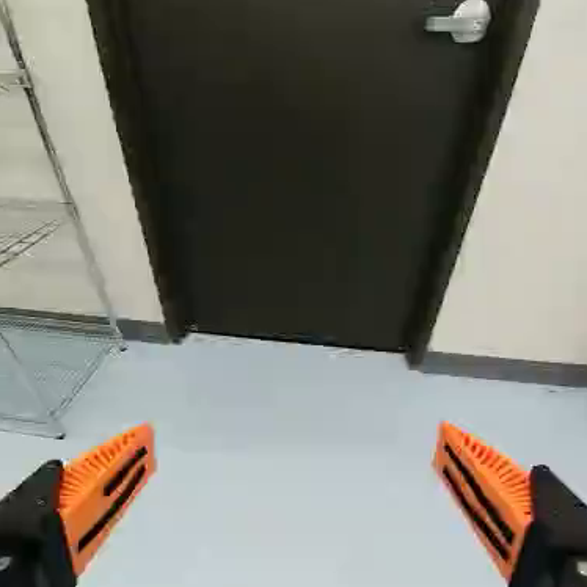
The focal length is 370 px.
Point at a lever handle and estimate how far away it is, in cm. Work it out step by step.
Pixel: (460, 21)
Opposite edges: (426, 21), (490, 21)
Apparent span = 490 - 426 = 64 px
Actual span ≈ 13.3 cm
Distance = focal length * actual span / apparent span = 370 * 13.3 / 64 = 76.9 cm
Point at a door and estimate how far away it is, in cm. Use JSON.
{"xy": [306, 159], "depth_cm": 103.5}
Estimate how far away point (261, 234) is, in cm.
119.4
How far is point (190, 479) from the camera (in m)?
1.058
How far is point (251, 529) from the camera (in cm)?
95.6
